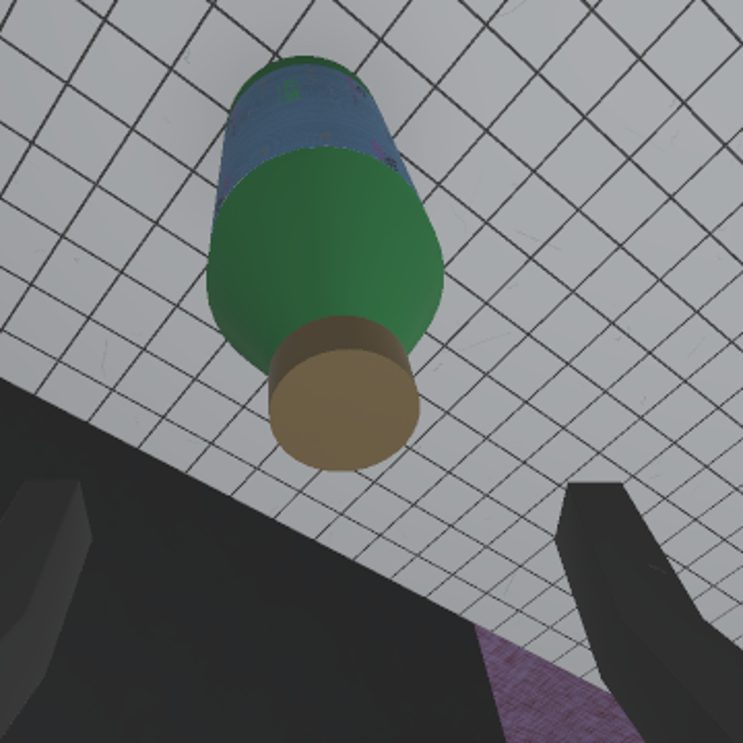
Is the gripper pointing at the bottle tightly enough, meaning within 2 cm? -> yes
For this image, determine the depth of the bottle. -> Estimated at 17.0 cm.
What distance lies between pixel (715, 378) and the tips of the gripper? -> 32.9 cm.
